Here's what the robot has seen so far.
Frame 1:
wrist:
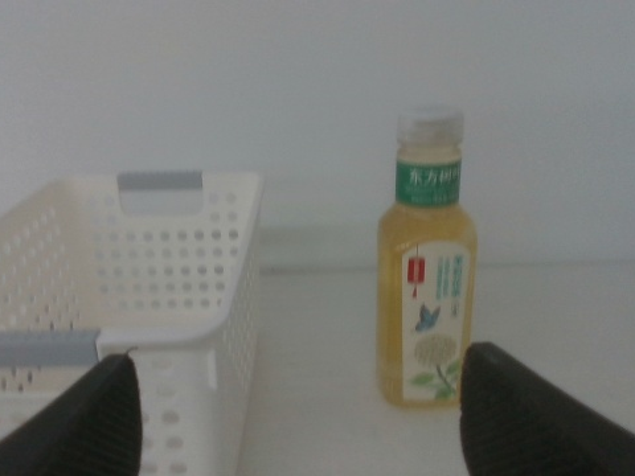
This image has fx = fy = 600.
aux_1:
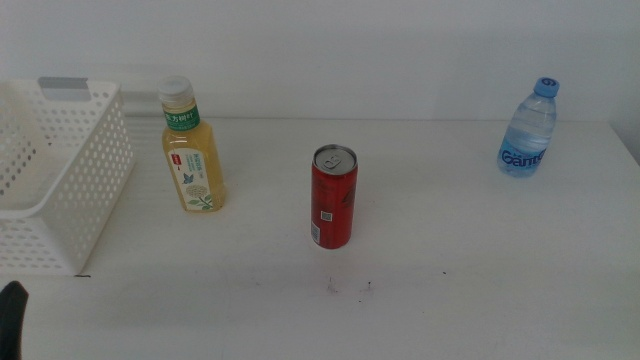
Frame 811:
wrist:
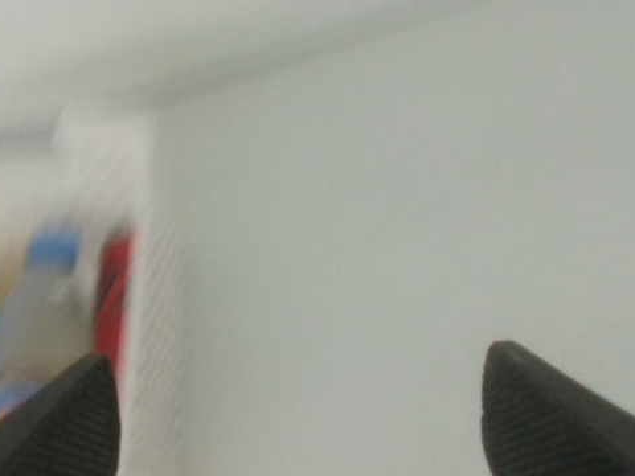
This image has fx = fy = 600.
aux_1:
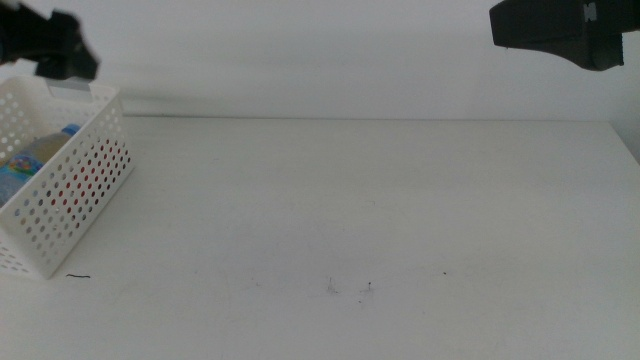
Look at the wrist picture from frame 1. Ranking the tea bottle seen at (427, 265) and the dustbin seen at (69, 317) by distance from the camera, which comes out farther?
dustbin
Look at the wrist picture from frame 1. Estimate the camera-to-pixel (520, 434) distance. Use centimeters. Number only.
9.5
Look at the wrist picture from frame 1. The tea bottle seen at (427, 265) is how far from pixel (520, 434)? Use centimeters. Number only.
28.8
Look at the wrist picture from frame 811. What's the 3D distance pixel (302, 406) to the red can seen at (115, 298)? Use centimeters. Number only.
15.0
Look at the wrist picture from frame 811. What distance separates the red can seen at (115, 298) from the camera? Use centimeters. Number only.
41.3
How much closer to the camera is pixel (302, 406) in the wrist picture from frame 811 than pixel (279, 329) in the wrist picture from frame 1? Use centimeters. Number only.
13.8
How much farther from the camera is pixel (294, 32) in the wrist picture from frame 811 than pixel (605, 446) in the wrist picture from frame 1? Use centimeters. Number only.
43.8
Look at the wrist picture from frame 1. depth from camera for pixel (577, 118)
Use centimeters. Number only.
59.8
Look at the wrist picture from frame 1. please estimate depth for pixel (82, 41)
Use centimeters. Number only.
55.1
